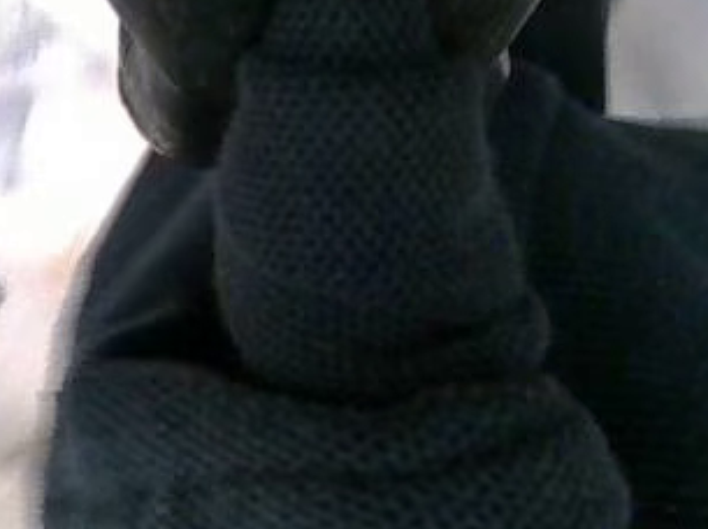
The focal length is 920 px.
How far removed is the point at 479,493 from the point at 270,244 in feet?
0.070

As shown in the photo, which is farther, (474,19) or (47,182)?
(47,182)

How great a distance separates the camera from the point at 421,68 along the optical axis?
0.061 m

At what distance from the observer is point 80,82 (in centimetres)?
86.3

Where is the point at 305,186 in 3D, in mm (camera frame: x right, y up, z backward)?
(-3, 5, -62)

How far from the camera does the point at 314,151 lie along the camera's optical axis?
6.1cm

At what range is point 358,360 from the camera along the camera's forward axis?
6.6 cm

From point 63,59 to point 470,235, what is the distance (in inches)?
34.13

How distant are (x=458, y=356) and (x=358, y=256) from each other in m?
0.011

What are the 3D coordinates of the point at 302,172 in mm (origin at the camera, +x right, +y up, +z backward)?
(-3, 6, -62)

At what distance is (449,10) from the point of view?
0.209 feet

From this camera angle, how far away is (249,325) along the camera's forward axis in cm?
6.7

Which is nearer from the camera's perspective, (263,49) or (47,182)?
(263,49)

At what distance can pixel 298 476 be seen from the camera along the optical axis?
0.066 metres

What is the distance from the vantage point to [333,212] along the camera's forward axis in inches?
2.44

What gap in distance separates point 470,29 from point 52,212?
90.0 cm

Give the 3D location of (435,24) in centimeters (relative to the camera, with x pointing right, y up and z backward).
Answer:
(0.5, 1.6, -6.4)

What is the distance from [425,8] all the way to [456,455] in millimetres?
30

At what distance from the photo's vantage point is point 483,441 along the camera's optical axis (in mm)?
65

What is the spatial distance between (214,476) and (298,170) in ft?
0.080
